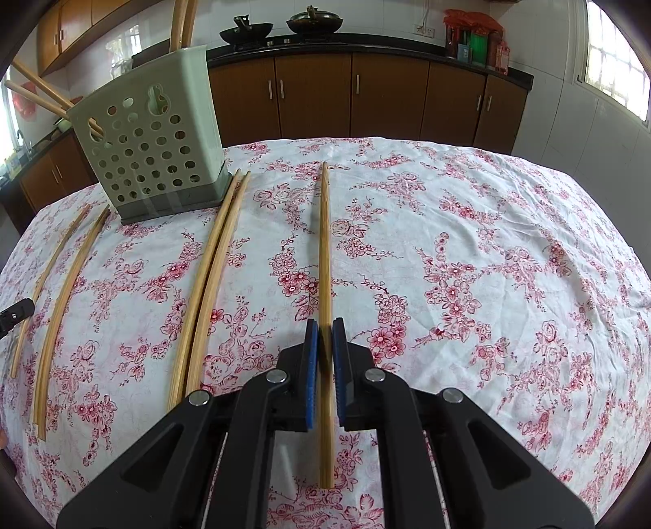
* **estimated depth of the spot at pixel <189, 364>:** 11.3 centimeters
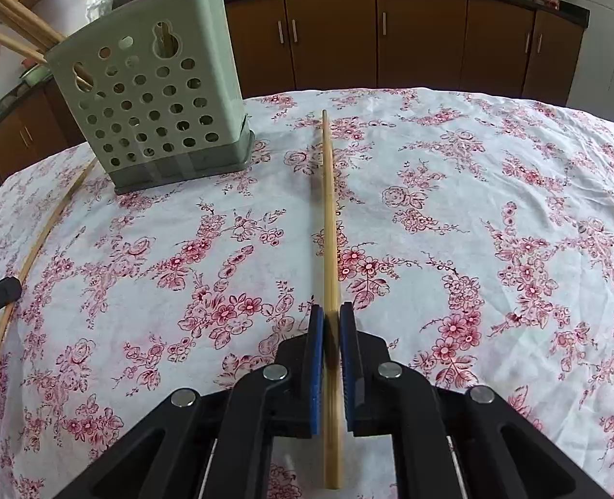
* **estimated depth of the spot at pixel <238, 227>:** 17.7 centimeters
